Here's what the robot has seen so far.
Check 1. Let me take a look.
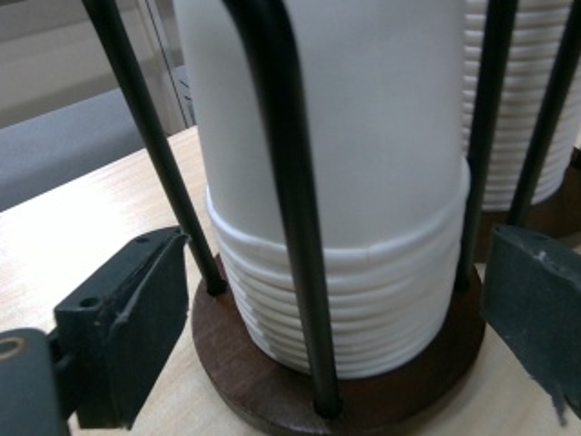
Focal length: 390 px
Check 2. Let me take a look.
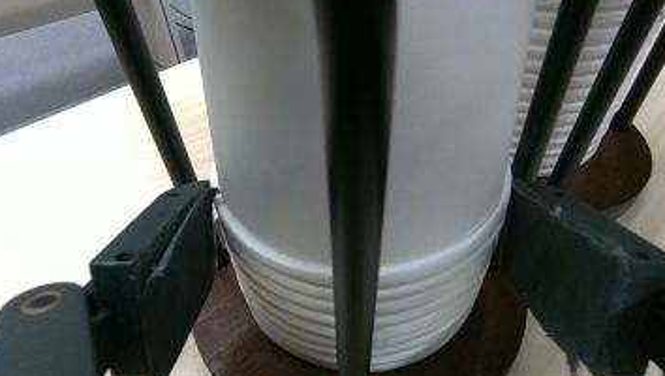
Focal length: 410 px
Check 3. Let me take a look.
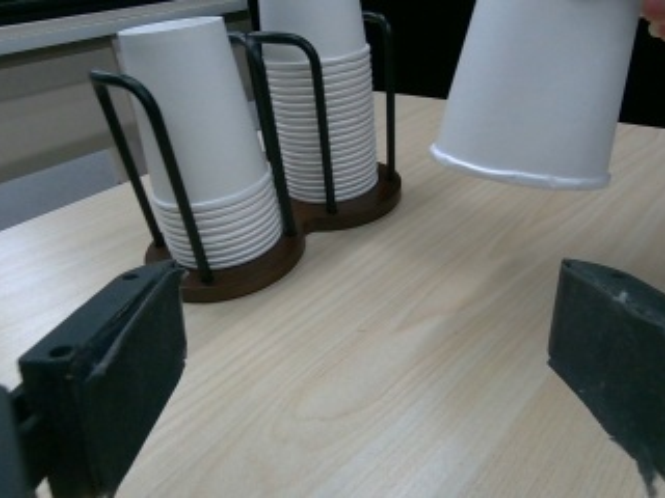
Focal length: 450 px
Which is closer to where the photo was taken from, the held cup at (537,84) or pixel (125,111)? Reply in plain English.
The held cup at (537,84) is closer.
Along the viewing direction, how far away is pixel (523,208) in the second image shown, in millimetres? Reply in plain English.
Looks like 86 mm.
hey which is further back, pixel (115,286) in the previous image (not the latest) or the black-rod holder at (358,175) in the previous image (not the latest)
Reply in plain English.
The more distant is pixel (115,286) in the previous image (not the latest).
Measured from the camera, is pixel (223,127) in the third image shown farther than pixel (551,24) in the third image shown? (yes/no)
Yes.
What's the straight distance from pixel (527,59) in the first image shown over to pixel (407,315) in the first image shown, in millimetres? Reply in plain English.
I get 91 mm.
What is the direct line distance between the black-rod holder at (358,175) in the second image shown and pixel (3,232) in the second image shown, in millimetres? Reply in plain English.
About 189 mm.
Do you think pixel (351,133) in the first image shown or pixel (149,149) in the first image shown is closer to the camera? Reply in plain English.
Pixel (351,133) in the first image shown is closer to the camera.
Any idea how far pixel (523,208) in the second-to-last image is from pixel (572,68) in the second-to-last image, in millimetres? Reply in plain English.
~31 mm
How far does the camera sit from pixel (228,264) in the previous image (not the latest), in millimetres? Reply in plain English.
Roughly 127 mm.
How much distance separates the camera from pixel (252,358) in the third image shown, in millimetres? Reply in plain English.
Depth: 224 mm.
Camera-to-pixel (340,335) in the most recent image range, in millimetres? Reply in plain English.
It's roughly 232 mm from the lens.
